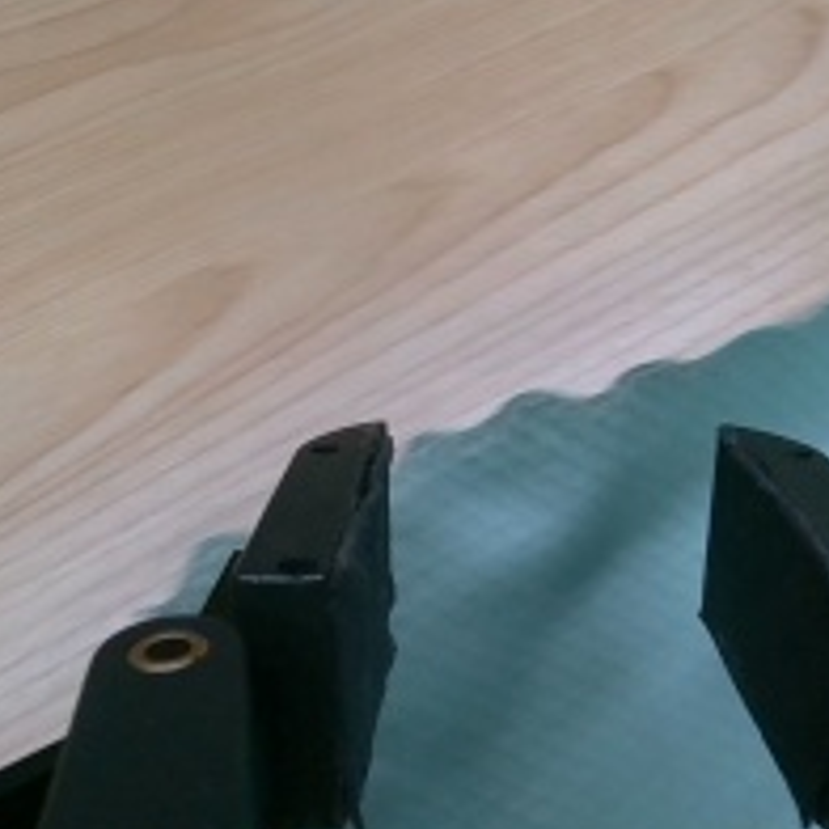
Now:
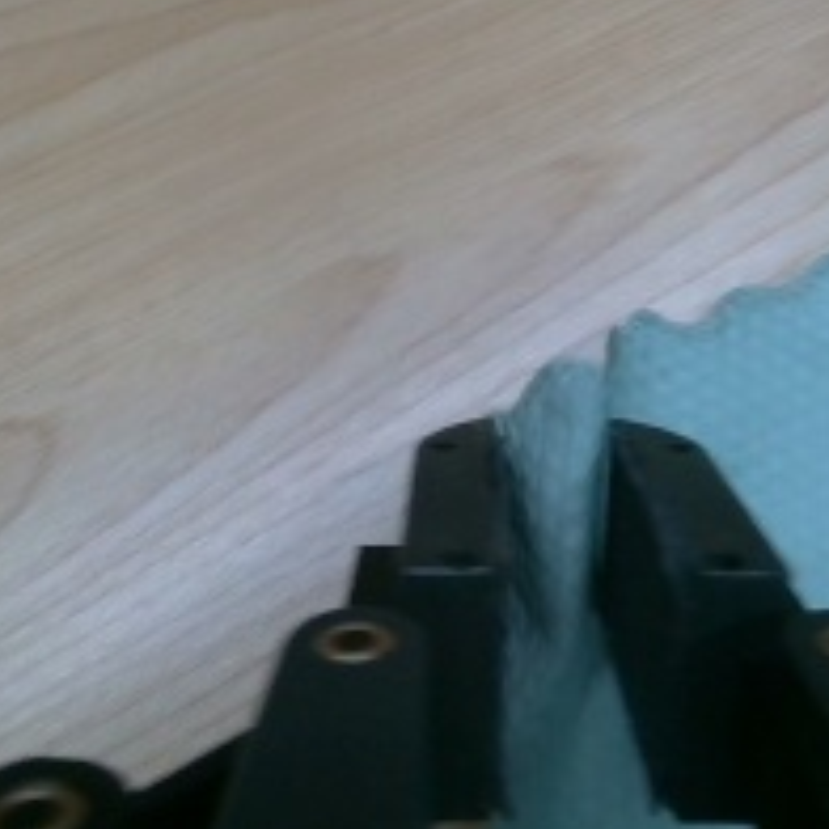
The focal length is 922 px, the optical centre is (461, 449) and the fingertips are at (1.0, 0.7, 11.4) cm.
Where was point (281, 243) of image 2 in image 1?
[151, 253]
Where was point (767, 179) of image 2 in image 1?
[581, 198]
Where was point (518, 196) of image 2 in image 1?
[361, 214]
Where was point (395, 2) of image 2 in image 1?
[267, 48]
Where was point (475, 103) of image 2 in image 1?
[331, 134]
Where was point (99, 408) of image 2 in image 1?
out of view
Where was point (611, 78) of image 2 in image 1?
[449, 113]
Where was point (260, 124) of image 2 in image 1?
[140, 152]
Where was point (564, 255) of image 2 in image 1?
[399, 263]
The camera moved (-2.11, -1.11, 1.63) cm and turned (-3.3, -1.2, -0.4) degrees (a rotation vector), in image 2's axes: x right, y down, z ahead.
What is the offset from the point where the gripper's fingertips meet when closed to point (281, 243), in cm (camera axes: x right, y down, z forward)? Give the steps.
In image 1: (151, 253)
Lens distortion: small
With the camera's turn undone = (151, 253) rotated by (3.3, 1.2, 0.4) degrees = (170, 196)
Parallax in x = 170 − 281 = -111 px
Pixels from centre = 170 − 461 = -291 px
Depth = (focal length × move right − pixels from centre × move ahead) / parallax = (922 × (-2.11) − (-291) × 1.63) / (-111) = (-1945.42 − (-474.33)) / (-111) = -1471.09 / (-111) = 13.3 cm
Right of the camera = (x − centre x) × depth / focal length = (281 − 461) × 13.3 / 922 = -2.6 cm
Down from the camera = (y − centre y) × depth / focal length = (243 − 449) × 13.3 / 922 = -3.0 cm
Offset = (right, down, depth) − fingertips = (-2.6, -3.0, 13.3) − (1.0, 0.7, 11.4) = (-3.6, -3.7, 1.9) cm
Would the fingertips close on that exact spot? no
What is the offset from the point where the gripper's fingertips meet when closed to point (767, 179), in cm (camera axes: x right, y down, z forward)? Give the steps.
In image 1: (581, 198)
Lens distortion: small
With the camera's turn undone = (581, 198) rotated by (3.3, 1.2, 0.4) degrees = (605, 140)
Parallax in x = 605 − 767 = -162 px
Pixels from centre = 605 − 461 = 144 px
Depth = (focal length × move right − pixels from centre × move ahead) / parallax = (922 × (-2.11) − 144 × 1.63) / (-162) = (-1945.42 − 234.72) / (-162) = -2180.14 / (-162) = 13.5 cm
Right of the camera = (x − centre x) × depth / focal length = (767 − 461) × 13.5 / 922 = 4.5 cm
Down from the camera = (y − centre y) × depth / focal length = (179 − 449) × 13.5 / 922 = -4.0 cm
Offset = (right, down, depth) − fingertips = (4.5, -4.0, 13.5) − (1.0, 0.7, 11.4) = (3.5, -4.7, 2.1) cm
Would the fingertips close on that exact spot? no
